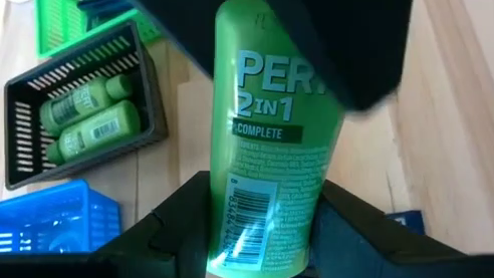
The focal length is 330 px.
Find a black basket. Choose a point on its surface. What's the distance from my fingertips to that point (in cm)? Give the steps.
Where the fingertips would meet: at (257, 186), depth ~ 11.0 cm
Black basket: at (109, 55), depth ~ 31.5 cm
Ahead = object depth - fingertip depth = 31.5 - 11.0 = 20.5 cm
Right of the fingertips ~ -12.5 cm
Down from the fingertips ~ -9.1 cm
Straight-line distance = sqrt(ahead**2 + right**2 + down**2) = sqrt(20.5**2 + (-12.5)**2 + (-9.1)**2) = 25.7 cm
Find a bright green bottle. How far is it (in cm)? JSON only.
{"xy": [277, 120], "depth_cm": 8.2}
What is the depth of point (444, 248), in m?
0.060
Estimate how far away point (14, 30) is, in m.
0.465
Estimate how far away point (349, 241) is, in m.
0.071
